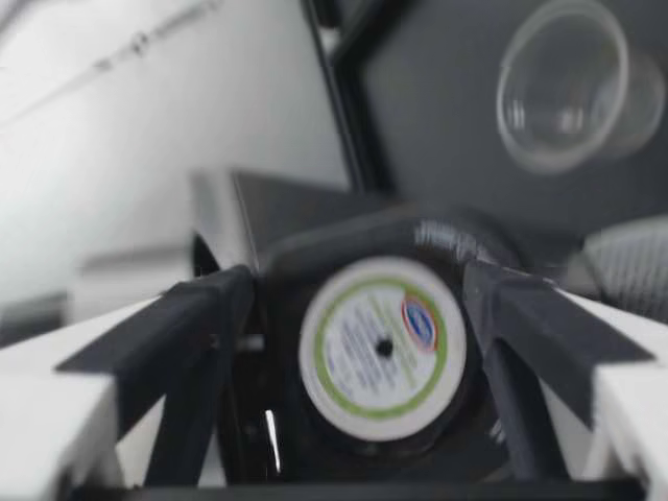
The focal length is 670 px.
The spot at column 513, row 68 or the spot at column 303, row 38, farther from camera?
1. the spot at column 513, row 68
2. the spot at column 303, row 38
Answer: 2
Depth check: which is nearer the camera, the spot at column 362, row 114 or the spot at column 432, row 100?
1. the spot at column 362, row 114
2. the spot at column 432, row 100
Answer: 2
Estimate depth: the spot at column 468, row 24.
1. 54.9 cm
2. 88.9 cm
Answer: 1
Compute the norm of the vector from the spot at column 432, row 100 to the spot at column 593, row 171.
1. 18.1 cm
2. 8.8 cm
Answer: 1
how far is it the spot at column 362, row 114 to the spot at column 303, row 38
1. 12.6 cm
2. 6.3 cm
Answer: 1
